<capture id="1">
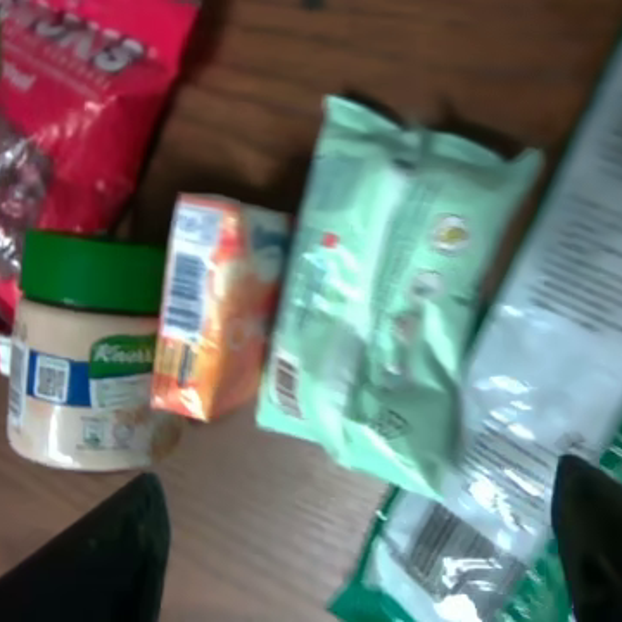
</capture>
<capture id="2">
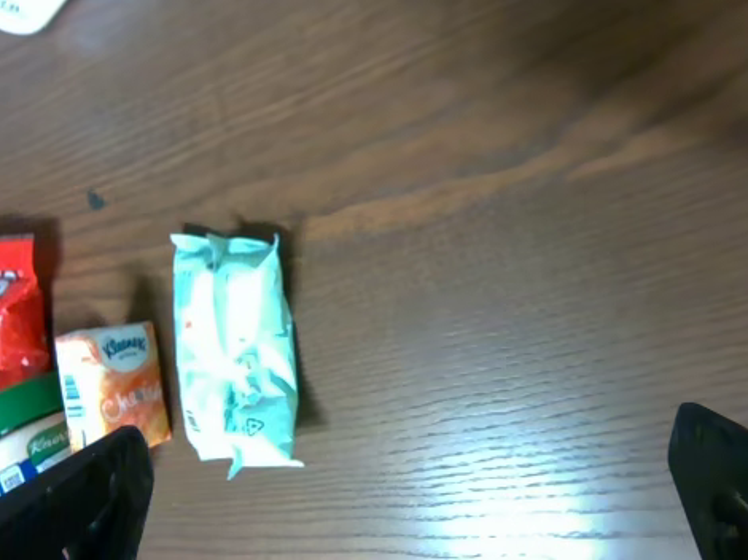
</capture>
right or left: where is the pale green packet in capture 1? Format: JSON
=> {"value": "right"}
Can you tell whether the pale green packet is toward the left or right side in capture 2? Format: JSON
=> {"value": "left"}
